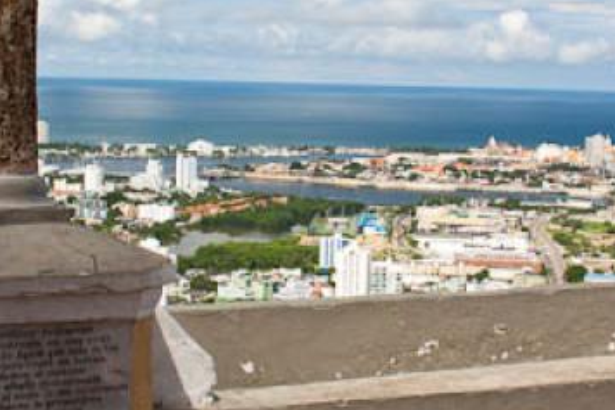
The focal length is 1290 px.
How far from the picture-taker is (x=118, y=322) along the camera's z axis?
4.58m

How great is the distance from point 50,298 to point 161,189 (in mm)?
15021

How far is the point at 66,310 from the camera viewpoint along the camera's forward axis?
445 cm

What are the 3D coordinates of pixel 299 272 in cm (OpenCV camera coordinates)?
(-6, 54, 1033)

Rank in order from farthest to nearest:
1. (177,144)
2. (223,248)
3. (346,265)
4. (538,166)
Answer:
(177,144)
(538,166)
(223,248)
(346,265)

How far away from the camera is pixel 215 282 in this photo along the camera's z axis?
29.3 ft

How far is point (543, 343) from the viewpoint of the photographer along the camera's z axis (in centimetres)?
663

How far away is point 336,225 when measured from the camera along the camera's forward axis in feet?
61.0

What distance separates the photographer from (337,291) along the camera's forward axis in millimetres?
7967

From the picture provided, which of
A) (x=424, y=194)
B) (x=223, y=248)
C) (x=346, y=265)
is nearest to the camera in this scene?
(x=346, y=265)

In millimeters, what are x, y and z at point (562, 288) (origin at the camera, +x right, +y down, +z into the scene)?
(1314, 428, 6633)

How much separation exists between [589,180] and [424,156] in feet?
55.3

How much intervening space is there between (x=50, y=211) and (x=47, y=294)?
19.0 inches

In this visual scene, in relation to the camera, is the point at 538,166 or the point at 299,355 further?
the point at 538,166

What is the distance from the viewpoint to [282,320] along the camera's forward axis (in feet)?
19.8

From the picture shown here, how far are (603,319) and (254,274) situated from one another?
147 inches

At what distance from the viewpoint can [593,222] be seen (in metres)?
20.3

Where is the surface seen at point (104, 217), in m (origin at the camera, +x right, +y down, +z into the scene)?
(-1.56, 0.09, 10.00)

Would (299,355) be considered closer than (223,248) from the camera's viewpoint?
Yes

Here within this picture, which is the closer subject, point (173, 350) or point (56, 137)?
point (173, 350)

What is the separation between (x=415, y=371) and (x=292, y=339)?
2.28ft

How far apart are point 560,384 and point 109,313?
7.93 feet

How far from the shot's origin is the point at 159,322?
572 cm
